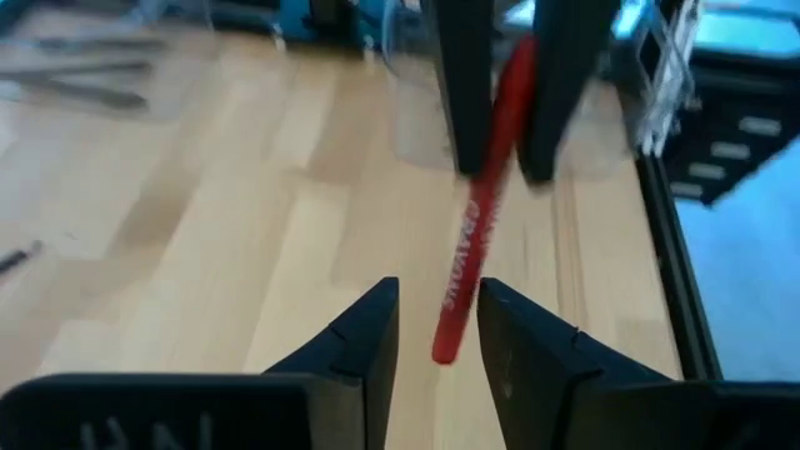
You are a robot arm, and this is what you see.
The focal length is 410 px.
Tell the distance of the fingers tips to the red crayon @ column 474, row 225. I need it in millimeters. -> 25 mm.
